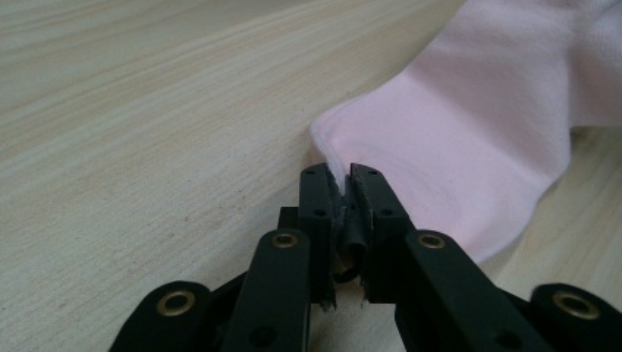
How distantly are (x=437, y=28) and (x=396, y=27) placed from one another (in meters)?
0.029

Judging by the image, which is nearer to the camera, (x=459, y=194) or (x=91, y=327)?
(x=91, y=327)

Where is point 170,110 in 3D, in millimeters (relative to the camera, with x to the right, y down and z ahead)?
(-56, -26, 126)

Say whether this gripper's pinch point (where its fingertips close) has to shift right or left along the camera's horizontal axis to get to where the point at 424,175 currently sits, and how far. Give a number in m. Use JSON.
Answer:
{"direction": "right", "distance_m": 0.031}

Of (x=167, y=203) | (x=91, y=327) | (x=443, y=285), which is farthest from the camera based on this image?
(x=167, y=203)

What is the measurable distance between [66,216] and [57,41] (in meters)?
0.084

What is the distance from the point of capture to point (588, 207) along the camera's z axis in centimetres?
14.0

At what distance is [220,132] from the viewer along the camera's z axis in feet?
0.412

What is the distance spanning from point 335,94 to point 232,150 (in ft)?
0.185

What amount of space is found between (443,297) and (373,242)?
23mm

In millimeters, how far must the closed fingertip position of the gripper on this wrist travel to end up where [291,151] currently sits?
28

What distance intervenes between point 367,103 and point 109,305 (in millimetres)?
115

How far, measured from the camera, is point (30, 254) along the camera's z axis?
0.301ft

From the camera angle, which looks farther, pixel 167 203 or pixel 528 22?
pixel 528 22

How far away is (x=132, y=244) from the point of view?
0.322 ft

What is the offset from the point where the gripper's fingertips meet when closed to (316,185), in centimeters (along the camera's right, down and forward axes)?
(-0.8, -0.5, -2.6)

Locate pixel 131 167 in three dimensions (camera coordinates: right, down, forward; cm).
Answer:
(-6.3, -0.3, 11.1)

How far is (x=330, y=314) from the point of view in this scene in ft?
0.321

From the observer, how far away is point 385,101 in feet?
0.455

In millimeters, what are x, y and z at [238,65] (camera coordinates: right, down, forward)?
(-34, -51, 146)

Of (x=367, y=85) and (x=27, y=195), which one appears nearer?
(x=27, y=195)

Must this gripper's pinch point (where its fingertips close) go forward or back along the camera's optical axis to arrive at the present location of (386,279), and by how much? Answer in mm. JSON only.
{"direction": "back", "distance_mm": 38}

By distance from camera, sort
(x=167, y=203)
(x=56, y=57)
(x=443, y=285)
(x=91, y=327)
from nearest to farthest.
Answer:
(x=443, y=285) → (x=91, y=327) → (x=167, y=203) → (x=56, y=57)

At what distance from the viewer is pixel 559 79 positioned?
141 mm

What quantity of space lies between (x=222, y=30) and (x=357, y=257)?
0.133m

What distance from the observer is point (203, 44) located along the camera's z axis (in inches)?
5.88

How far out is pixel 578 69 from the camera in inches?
5.46
